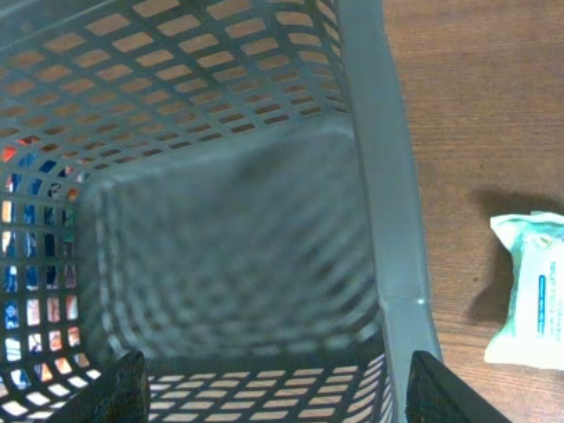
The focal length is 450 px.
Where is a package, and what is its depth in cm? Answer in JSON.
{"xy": [543, 337], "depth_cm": 34.2}
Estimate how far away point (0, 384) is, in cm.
39.8
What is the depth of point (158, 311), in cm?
48.7
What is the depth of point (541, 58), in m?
0.40
